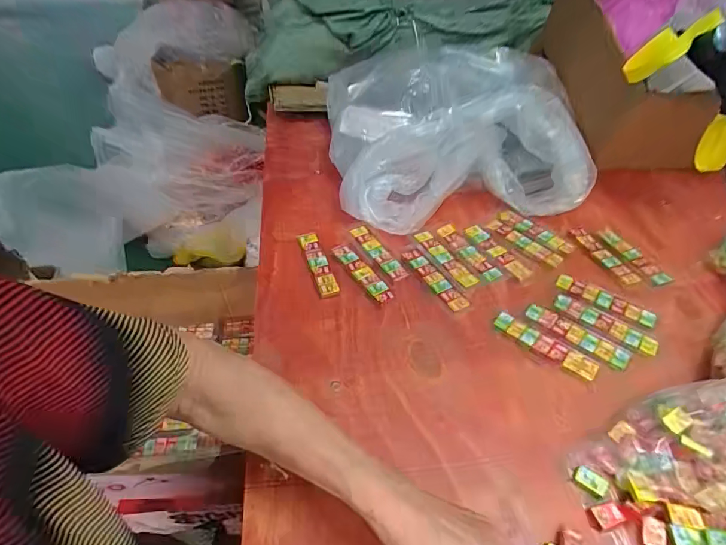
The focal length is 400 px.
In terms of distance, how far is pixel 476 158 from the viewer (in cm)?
60.7

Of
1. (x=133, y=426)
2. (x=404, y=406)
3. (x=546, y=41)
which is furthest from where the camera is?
(x=546, y=41)

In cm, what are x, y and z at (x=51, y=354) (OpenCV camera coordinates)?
(-17.0, 4.5, 22.0)

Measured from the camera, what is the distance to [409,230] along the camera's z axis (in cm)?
59.9

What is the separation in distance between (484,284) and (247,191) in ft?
3.646

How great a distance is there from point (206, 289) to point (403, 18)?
2.366 feet

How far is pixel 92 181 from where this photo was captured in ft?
4.523

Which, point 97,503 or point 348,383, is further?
point 348,383

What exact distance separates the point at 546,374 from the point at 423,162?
13.66 inches

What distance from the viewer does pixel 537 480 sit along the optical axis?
37.3 cm

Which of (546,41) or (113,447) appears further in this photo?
(546,41)

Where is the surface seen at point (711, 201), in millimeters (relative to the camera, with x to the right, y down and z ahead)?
(583, -118, 673)

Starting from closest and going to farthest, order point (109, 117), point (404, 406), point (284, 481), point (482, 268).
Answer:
1. point (284, 481)
2. point (404, 406)
3. point (482, 268)
4. point (109, 117)

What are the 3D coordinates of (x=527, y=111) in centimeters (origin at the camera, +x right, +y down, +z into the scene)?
(22.9, -22.4, 56.3)

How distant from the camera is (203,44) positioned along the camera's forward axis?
2.383 metres

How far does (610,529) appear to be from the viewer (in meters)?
0.341

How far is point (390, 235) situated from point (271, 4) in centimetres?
99.4

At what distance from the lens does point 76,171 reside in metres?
1.354

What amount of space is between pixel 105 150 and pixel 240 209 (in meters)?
0.533

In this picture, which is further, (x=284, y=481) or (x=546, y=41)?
(x=546, y=41)

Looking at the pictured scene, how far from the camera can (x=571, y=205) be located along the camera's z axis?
0.615 metres

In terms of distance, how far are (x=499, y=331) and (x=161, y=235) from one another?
1.329 metres

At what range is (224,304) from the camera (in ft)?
2.570
